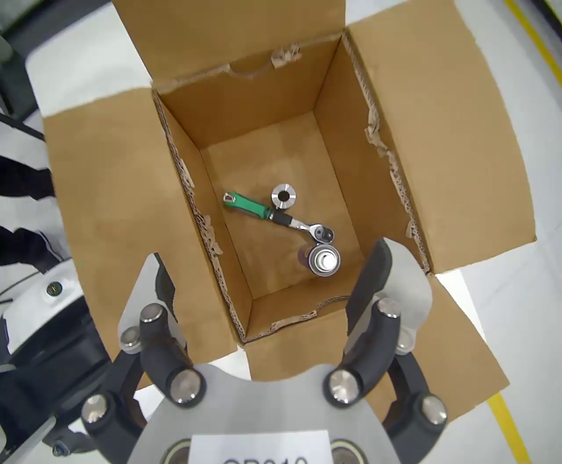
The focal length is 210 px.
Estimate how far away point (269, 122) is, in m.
0.38
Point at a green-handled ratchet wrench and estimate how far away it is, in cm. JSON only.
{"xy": [322, 234], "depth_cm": 36.7}
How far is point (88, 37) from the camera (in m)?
0.38
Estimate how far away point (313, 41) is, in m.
0.24
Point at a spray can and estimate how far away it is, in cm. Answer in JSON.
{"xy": [321, 258], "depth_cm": 28.2}
